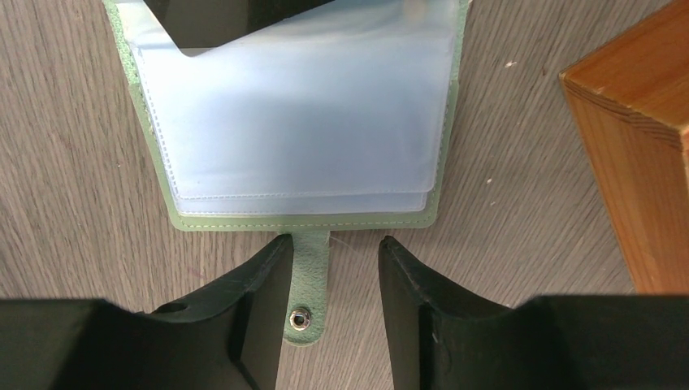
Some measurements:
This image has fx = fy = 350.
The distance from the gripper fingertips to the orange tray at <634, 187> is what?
Roughly 0.107 meters.
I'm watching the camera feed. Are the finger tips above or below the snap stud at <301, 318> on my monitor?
The finger tips appear above the snap stud at <301, 318> in the picture.
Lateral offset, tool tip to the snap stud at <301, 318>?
0.014 meters left to line up with the snap stud at <301, 318>.
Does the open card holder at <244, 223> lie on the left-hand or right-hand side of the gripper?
The open card holder at <244, 223>? left.
